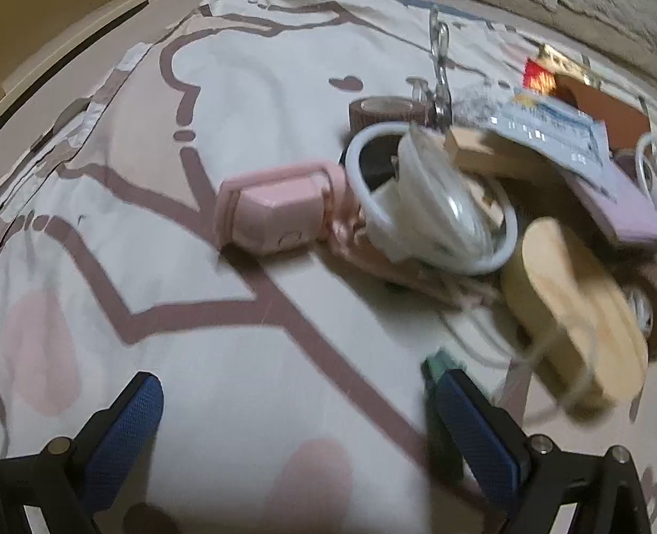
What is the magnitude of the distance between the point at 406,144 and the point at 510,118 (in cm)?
6.8

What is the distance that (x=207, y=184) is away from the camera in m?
0.153

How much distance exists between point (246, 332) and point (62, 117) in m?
0.228

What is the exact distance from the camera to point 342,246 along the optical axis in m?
0.129

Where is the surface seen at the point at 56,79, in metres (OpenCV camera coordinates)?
(-0.362, -0.269, 0.279)

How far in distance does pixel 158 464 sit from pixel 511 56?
1.411 ft

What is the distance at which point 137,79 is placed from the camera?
0.605 feet

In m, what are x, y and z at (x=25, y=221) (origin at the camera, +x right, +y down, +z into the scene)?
(-0.170, -0.029, 0.127)

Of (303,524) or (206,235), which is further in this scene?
(206,235)

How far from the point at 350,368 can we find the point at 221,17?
1.117 feet

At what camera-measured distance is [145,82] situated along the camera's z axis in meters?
0.185

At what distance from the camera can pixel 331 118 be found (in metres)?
0.189

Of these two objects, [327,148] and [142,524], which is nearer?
[142,524]

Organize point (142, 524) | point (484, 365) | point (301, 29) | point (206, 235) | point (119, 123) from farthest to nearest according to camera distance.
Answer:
point (301, 29) → point (119, 123) → point (206, 235) → point (484, 365) → point (142, 524)

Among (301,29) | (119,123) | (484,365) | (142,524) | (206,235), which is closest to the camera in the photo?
(142,524)

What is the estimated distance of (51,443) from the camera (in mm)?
53

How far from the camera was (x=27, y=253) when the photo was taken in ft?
0.388

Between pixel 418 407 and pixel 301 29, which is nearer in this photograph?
pixel 418 407

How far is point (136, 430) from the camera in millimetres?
79

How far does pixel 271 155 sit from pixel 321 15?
0.238 metres

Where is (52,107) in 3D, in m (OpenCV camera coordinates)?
(-0.293, -0.183, 0.233)

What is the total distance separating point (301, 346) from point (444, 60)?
0.167m

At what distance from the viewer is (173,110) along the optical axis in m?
0.180
